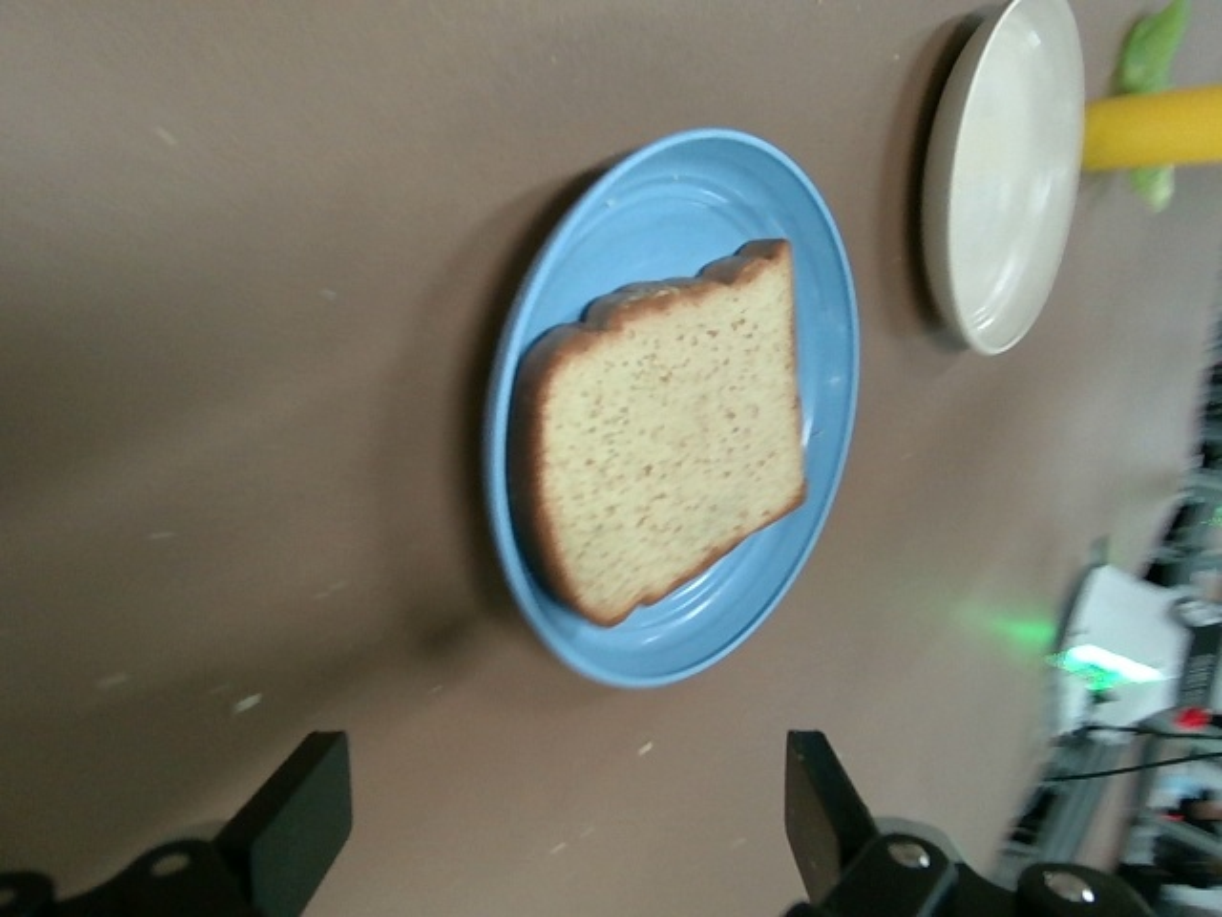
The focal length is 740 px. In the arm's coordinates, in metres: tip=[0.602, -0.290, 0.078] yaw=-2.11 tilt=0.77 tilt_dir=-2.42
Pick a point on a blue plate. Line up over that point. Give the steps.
Blue plate: pixel (694, 195)
Going straight down, the gripper lands at: (399, 620)
Offset right in the image ~ 0.123 m
Offset up in the image ~ 0.121 m
Image right, in the arm's axes = (cos(yaw), sin(yaw)) = (cos(-2.11), sin(-2.11)) = (-0.513, -0.858)
Image up, in the arm's axes = (-sin(yaw), cos(yaw)) = (0.858, -0.513)
Move = offset right * image right + offset up * image up = 0.123 * (-0.513, -0.858) + 0.121 * (0.858, -0.513) = (0.041, -0.168) m
Goal = tip + move = (0.602, -0.290) + (0.041, -0.168) = (0.643, -0.458) m
Distance to move = sqrt(0.041**2 + (-0.168)**2) = 0.173 m
Lined up before moving (within 0.02 m)? 0.173 >= 0.02, so no
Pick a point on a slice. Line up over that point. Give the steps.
Slice: pixel (655, 440)
Going straight down, the gripper lands at: (399, 620)
Offset right in the image ~ 0.087 m
Offset up in the image ~ 0.043 m
Image right, in the arm's axes = (cos(yaw), sin(yaw)) = (cos(-2.11), sin(-2.11)) = (-0.513, -0.858)
Image up, in the arm's axes = (-sin(yaw), cos(yaw)) = (0.858, -0.513)
Move = offset right * image right + offset up * image up = 0.087 * (-0.513, -0.858) + 0.043 * (0.858, -0.513) = (-0.008, -0.097) m
Goal = tip + move = (0.602, -0.290) + (-0.008, -0.097) = (0.594, -0.387) m
Distance to move = sqrt((-0.008)**2 + (-0.097)**2) = 0.097 m
Lined up before moving (within 0.02 m)? 0.097 >= 0.02, so no
